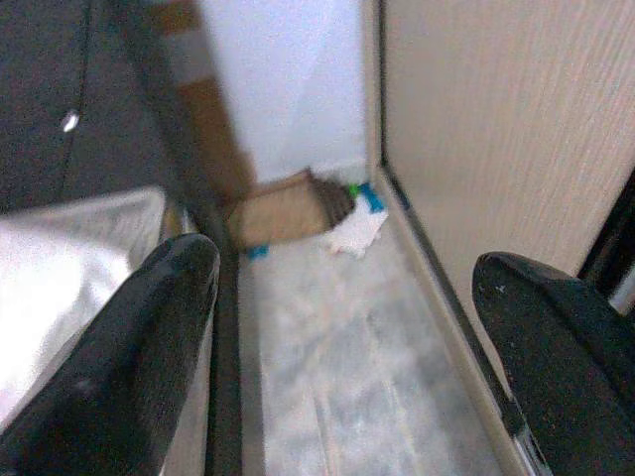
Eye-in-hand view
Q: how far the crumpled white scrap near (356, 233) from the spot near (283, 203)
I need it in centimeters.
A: 20.9 cm
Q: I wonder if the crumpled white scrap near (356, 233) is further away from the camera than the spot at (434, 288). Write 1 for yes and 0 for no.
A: 1
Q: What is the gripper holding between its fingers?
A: Nothing
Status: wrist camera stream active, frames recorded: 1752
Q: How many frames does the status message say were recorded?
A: The status message says 1752 frames were recorded.
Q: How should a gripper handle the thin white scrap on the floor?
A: Pinch it gently by an edge
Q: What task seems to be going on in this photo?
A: The open gripper may be moving in to pick up items from the floor, though the task isn't certain.
